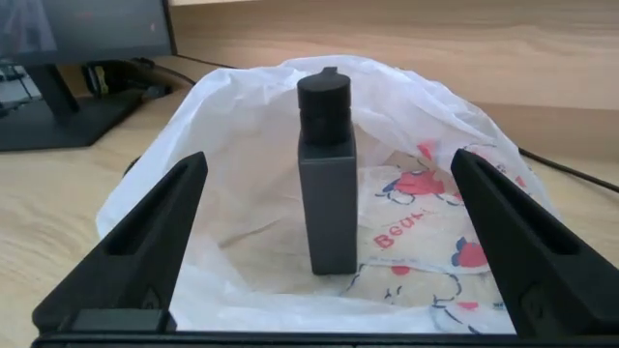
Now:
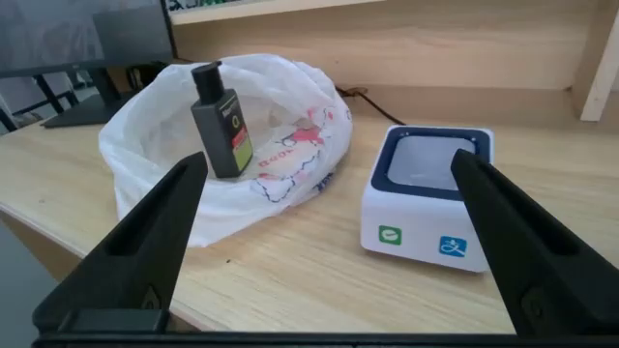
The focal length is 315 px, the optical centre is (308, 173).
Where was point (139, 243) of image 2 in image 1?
on the gripper
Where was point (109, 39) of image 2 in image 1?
[66, 20]
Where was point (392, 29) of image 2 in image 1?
[503, 29]
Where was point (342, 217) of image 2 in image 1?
out of view
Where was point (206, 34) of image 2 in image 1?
[212, 23]
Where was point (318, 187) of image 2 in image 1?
hidden
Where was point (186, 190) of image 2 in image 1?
on the gripper
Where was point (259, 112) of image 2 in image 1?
hidden
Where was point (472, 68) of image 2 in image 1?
[610, 85]
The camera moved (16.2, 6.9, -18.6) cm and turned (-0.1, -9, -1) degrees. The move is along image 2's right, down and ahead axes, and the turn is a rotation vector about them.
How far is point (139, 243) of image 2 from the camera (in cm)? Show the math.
Same point in image 1: it moves with the camera, so can't triangulate
Depth by eye ~ 8.3 cm
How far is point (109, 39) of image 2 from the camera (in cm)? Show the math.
Same point in image 1: (66, 20)
Lens distortion: small
Corrected for the turn = (66, 20) rotated by (0.1, 9, 1) degrees = (139, 31)
Disparity in x = 139 - 109 = 30 px
Pixels from centre = 139 - 308 = -169 px
Depth = (focal length * move right - pixels from centre * move ahead) / disparity = (315 * 16.2 - (-169) * (-18.6)) / 30 = (5103 - 3143.4) / 30 = 1959.6 / 30 = 65.3 cm
